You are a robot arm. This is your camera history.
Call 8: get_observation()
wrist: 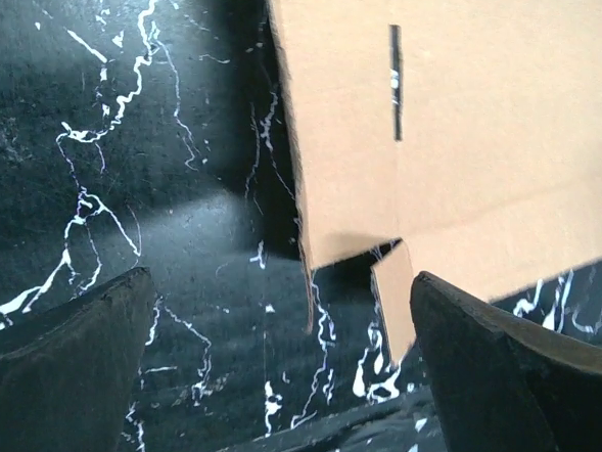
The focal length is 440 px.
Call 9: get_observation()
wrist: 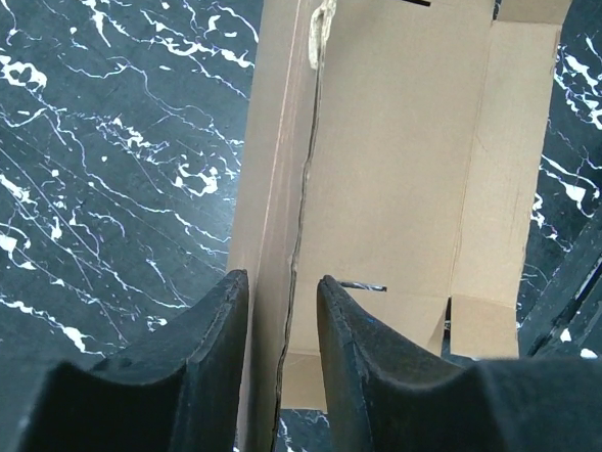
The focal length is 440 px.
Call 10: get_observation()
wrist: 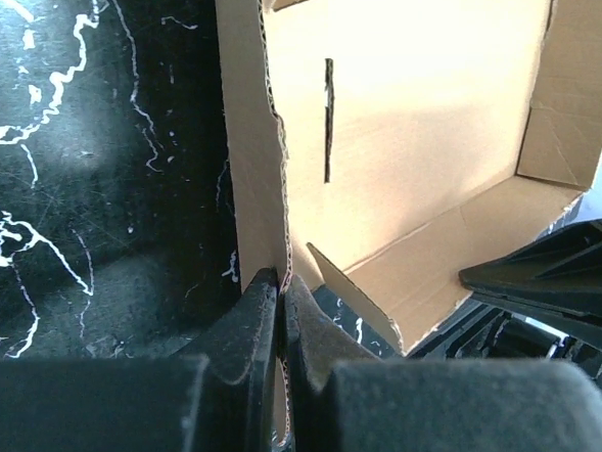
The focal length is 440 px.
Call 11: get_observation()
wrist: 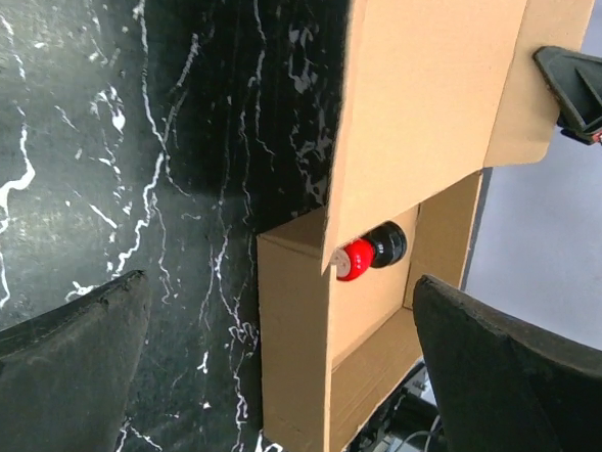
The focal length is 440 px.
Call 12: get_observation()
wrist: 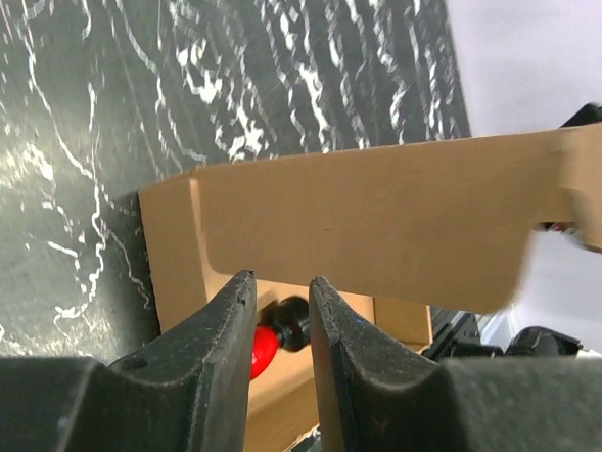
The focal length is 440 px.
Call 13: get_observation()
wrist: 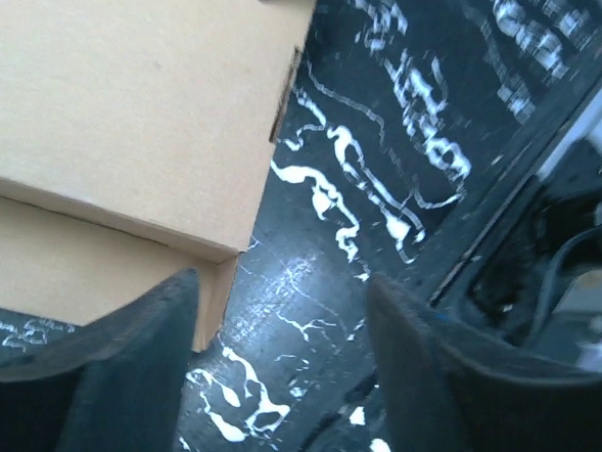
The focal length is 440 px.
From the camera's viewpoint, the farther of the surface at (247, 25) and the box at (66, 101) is the surface at (247, 25).
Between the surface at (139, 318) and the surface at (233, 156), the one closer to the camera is the surface at (139, 318).
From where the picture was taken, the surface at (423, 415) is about 9.1 cm away.
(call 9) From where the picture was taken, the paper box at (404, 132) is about 41.4 cm away.
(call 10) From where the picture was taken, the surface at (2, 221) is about 12.8 cm away.
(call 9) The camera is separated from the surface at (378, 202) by 41.3 cm.
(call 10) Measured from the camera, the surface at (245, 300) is 11.4 cm away.
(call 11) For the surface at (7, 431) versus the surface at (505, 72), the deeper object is the surface at (505, 72).
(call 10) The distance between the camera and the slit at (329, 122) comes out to 21.2 cm.
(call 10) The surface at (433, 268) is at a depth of 27.6 cm.
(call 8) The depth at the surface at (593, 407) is 6.2 cm.
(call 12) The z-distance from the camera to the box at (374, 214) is 18.1 cm.
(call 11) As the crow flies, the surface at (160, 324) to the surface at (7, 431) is 18.0 cm.
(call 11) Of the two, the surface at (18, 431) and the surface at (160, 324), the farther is the surface at (160, 324).
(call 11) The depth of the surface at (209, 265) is 26.6 cm.
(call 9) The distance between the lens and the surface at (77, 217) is 40.8 cm.
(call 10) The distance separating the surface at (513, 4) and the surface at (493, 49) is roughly 3.4 cm.
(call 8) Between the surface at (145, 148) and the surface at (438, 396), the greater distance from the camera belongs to the surface at (145, 148).
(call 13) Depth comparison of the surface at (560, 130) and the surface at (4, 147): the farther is the surface at (560, 130).
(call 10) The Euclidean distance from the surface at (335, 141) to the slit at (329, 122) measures 1.1 cm.
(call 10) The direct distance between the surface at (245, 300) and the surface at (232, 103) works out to 7.1 cm.
